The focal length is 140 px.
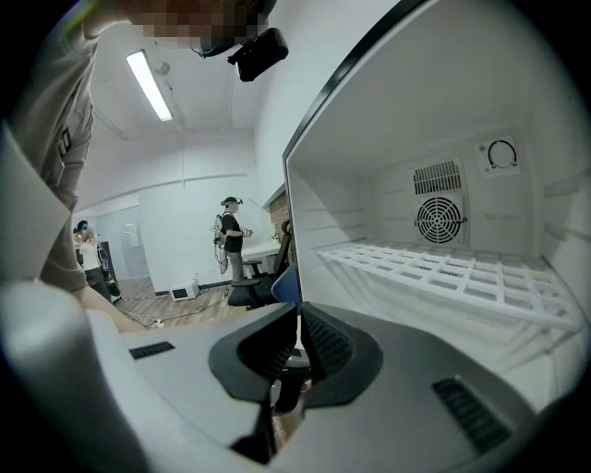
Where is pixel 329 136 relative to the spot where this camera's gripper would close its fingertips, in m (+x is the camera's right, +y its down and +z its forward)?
(0.051, -0.193, 0.064)

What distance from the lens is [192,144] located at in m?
2.03

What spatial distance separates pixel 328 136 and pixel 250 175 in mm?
2731

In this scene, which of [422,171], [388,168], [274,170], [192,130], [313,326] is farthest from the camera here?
[192,130]

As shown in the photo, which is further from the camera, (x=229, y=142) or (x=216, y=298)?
(x=229, y=142)

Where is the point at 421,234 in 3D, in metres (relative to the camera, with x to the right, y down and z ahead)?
(0.236, -0.002, 0.215)

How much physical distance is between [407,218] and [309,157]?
22.7 cm

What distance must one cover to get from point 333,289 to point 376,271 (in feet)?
0.66

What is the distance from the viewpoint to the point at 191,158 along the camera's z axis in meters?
2.06

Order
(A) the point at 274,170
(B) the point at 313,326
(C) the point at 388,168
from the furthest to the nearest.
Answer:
1. (A) the point at 274,170
2. (C) the point at 388,168
3. (B) the point at 313,326

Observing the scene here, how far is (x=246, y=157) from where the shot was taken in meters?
2.44

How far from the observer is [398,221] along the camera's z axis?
26.1 centimetres

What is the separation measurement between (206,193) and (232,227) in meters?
1.19

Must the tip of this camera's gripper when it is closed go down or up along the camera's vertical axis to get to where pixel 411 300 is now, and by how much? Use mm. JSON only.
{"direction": "down", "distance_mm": 95}

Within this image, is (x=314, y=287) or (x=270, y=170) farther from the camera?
(x=270, y=170)

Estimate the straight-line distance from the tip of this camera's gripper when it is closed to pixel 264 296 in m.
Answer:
1.22

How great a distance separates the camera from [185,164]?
79.87 inches

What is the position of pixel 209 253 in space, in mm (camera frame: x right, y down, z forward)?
(-1653, 338, 2340)

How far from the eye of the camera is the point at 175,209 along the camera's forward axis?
2.05m

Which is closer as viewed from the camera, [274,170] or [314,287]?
[314,287]

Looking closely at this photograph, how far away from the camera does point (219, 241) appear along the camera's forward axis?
5.987ft

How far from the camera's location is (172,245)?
2068 millimetres

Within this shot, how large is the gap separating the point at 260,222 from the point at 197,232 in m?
1.22

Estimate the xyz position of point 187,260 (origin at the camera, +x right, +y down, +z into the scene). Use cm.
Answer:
(-205.1, 47.6, 219.4)

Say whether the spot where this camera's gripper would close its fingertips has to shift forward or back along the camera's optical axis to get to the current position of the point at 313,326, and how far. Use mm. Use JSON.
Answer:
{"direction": "back", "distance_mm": 20}

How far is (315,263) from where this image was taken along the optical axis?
0.30 metres

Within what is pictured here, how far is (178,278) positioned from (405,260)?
3.23m
